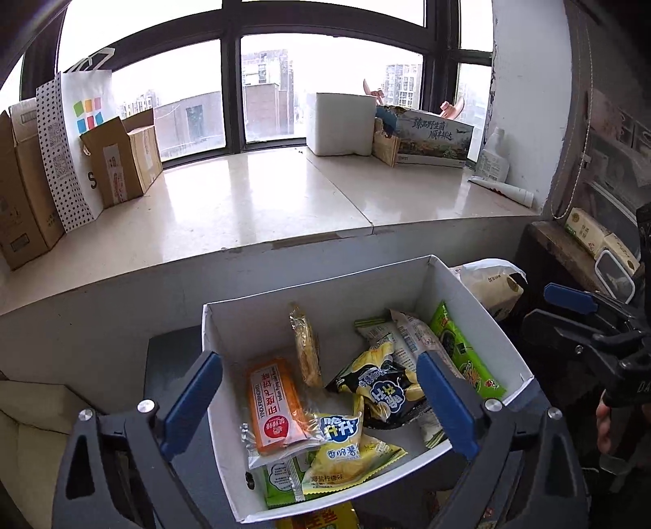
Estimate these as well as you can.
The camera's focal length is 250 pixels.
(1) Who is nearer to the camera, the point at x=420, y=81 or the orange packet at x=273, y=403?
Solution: The orange packet at x=273, y=403 is nearer.
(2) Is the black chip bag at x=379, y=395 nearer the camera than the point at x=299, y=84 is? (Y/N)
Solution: Y
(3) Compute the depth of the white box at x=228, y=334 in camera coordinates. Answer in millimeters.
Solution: 270 millimeters, roughly.
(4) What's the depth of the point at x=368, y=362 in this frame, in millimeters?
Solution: Somewhere near 264 millimeters.
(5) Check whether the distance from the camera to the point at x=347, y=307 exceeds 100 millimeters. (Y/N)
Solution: Y
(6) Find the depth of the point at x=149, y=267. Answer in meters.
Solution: It's 0.267 meters away.
